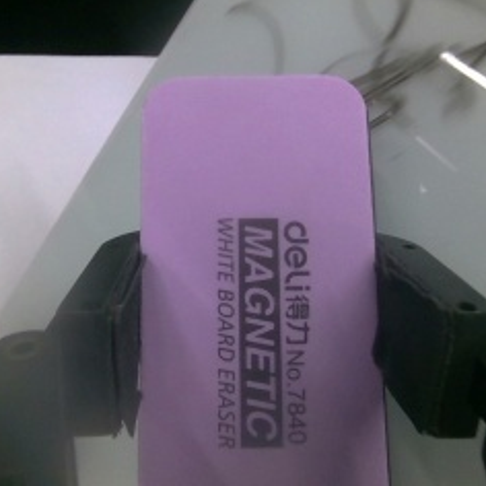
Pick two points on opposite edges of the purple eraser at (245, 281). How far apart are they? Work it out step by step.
Actual span: about 4.3 cm
Endpoints: (145, 281), (373, 281)
Apparent span = 373 - 145 = 228 px
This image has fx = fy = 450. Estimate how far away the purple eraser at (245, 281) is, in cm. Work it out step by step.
Depth = focal length * actual span / apparent span = 450 * 4.3 / 228 = 8.5 cm
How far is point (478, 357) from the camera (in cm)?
6.6
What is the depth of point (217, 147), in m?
0.088
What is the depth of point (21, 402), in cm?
5.5
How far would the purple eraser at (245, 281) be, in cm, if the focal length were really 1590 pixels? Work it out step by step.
Depth = focal length * actual span / apparent span = 1590 * 4.3 / 228 = 30.0 cm
